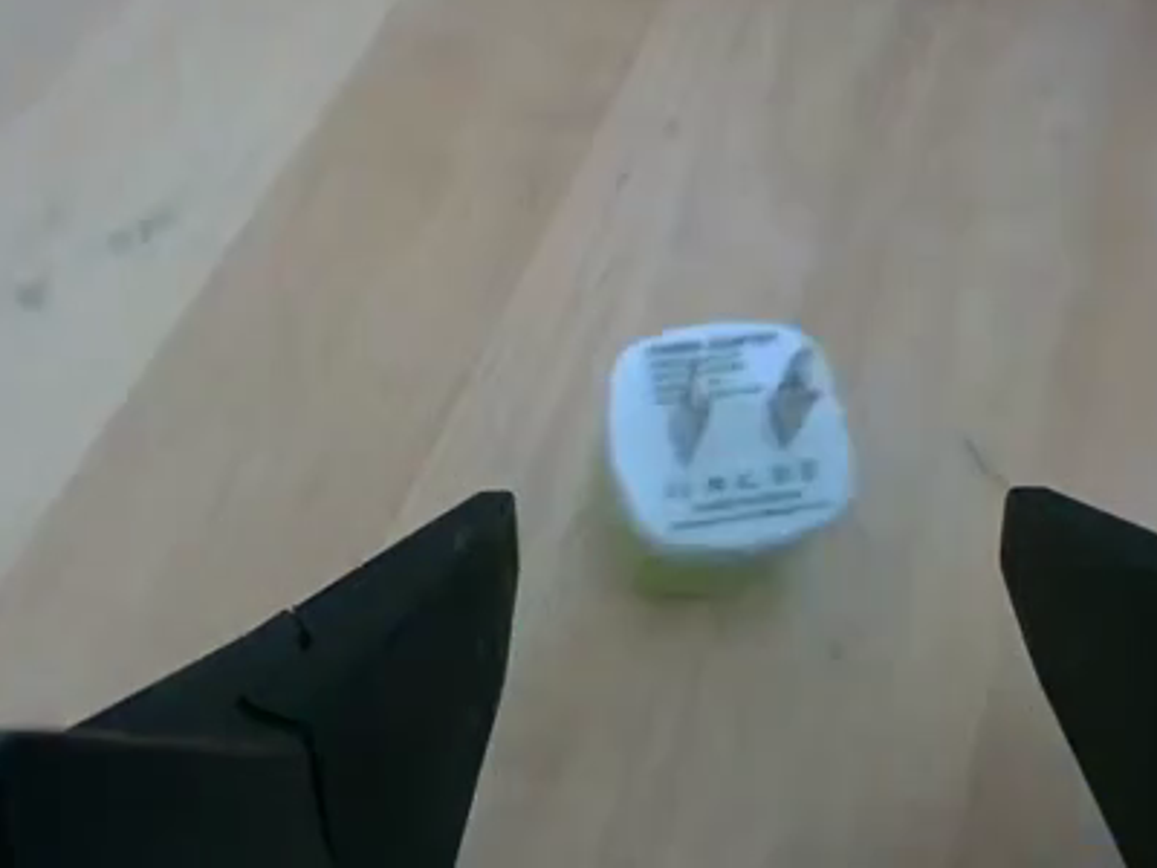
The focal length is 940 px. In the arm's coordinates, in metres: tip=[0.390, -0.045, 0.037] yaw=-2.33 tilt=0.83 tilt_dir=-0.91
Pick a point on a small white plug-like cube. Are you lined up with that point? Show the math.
Small white plug-like cube: pixel (730, 455)
Going straight down, the gripper lands at: (735, 546)
Gap right in the image ≈ -0.001 m
Gap up in the image ≈ 0.011 m
Image right, in the arm's axes = (cos(yaw), sin(yaw)) = (cos(-2.33), sin(-2.33)) = (-0.688, -0.725)
Image up, in the arm's axes = (-sin(yaw), cos(yaw)) = (0.725, -0.688)
Move = gap right * image right + gap up * image up = -0.001 * (-0.688, -0.725) + 0.011 * (0.725, -0.688) = (0.009, -0.007) m
New position = tip + move = (0.390, -0.045) + (0.009, -0.007) = (0.399, -0.052) m
Length of the move = sqrt(0.009^2 + (-0.007)^2) = 0.011 m
Lined up (within 0.02 m)? 0.011 < 0.02, so yes
